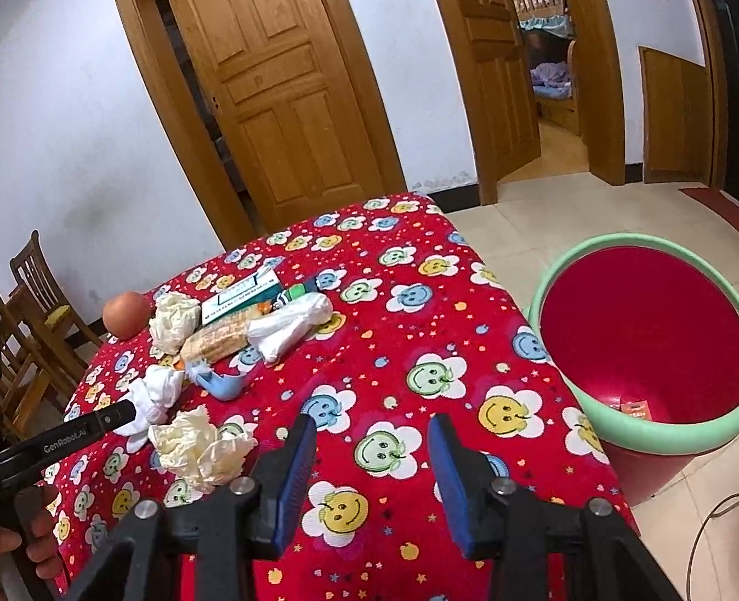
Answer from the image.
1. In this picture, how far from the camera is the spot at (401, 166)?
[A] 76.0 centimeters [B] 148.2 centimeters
B
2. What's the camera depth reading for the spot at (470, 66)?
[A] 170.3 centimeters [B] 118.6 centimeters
B
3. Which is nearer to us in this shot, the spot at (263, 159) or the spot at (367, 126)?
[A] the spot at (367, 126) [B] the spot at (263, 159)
A
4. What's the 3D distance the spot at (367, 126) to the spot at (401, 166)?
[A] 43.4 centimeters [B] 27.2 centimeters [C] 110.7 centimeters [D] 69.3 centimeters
B
